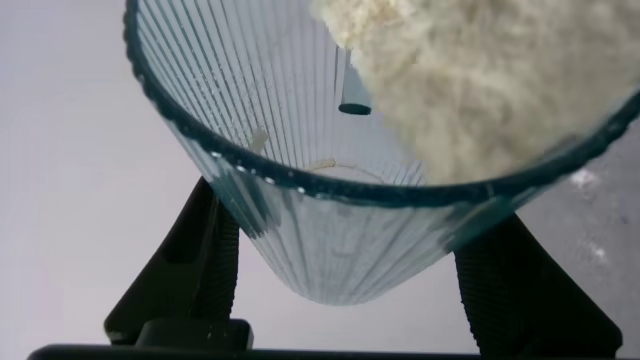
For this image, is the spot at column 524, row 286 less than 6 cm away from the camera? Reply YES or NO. NO
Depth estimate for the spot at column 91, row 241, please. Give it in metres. 0.451 m
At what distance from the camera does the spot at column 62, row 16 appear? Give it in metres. 0.376 m
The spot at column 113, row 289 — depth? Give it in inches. 18.6 in
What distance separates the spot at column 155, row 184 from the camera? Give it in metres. 0.441 m
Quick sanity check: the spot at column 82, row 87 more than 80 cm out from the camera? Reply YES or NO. NO
